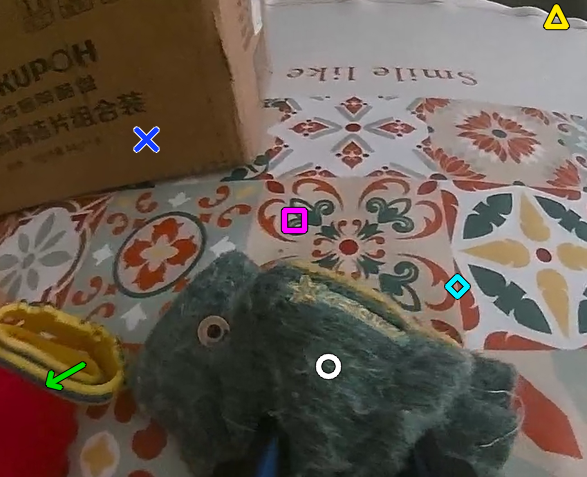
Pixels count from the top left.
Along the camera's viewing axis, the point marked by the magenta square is 205 mm out.
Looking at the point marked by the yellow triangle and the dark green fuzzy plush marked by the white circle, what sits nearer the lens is the dark green fuzzy plush marked by the white circle.
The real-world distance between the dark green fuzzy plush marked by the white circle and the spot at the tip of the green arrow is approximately 100 mm.
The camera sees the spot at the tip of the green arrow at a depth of 126 mm.
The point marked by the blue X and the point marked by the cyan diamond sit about 171 mm from each other.
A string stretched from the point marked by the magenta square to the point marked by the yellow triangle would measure 567 mm.
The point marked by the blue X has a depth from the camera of 215 mm.
